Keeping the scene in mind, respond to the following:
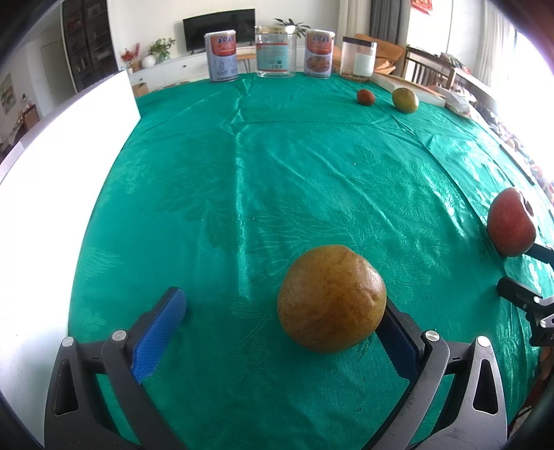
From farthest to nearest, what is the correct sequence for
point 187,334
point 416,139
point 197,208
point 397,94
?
point 397,94 > point 416,139 > point 197,208 > point 187,334

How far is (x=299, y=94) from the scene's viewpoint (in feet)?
0.989

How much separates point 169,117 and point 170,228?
223 millimetres

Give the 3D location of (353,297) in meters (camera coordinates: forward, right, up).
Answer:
(0.072, 0.029, -0.025)

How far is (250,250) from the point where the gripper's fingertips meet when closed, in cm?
2.6

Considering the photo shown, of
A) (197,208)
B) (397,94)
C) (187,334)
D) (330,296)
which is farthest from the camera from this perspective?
(397,94)

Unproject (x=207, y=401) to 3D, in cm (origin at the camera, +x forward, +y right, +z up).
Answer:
(7.7, -3.4, -8.6)

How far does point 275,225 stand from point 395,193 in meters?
0.110

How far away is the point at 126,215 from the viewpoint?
5.88 inches

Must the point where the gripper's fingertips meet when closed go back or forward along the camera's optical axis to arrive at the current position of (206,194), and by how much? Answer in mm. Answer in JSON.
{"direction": "forward", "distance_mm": 30}

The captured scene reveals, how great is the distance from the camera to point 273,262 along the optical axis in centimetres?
12.6

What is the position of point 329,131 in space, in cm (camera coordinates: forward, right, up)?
(22.3, 6.4, 11.3)

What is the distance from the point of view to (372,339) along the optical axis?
0.318 feet

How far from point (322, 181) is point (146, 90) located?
2.876 metres

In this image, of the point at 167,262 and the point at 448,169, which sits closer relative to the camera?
the point at 167,262

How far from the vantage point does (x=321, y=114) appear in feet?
0.827

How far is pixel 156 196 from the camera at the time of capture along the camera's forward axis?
0.161 m

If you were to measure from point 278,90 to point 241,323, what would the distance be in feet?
1.178

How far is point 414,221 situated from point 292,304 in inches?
5.05

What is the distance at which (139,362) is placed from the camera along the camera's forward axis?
0.055 metres

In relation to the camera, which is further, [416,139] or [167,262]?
[416,139]

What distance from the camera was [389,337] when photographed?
0.077 meters

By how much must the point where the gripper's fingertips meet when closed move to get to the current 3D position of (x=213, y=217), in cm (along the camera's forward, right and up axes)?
(1.5, -4.2, 4.3)

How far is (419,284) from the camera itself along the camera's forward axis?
11.3 cm

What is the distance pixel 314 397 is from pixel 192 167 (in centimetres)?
19.7

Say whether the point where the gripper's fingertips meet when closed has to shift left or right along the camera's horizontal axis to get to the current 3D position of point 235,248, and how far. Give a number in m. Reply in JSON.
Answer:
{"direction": "left", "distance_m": 0.024}
